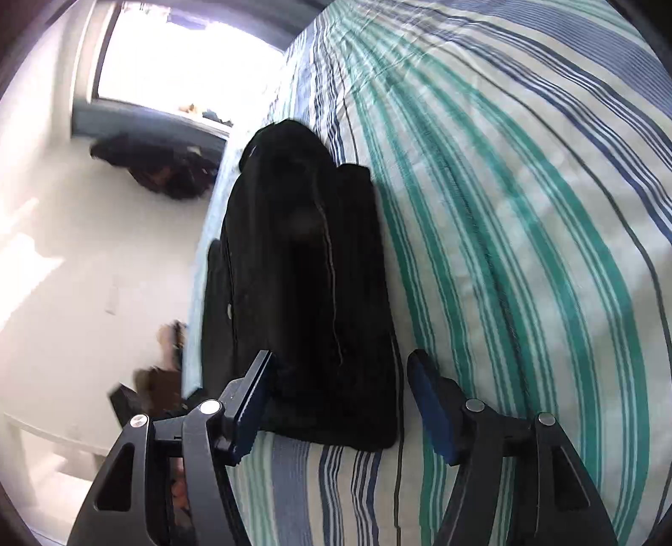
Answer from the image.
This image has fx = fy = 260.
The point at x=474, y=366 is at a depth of 0.08 metres.
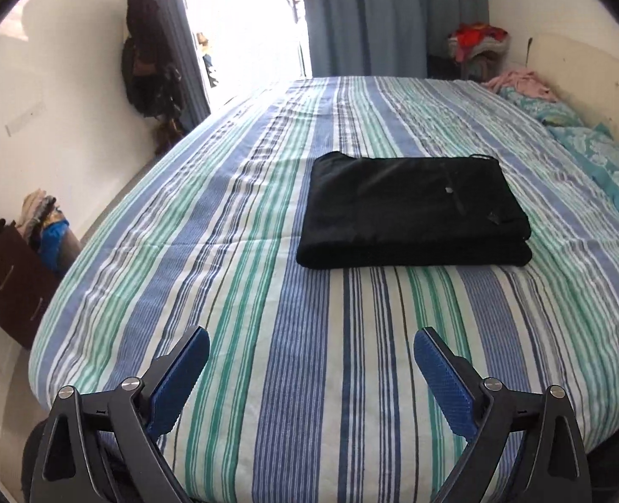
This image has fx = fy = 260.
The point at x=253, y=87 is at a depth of 1.32 metres.
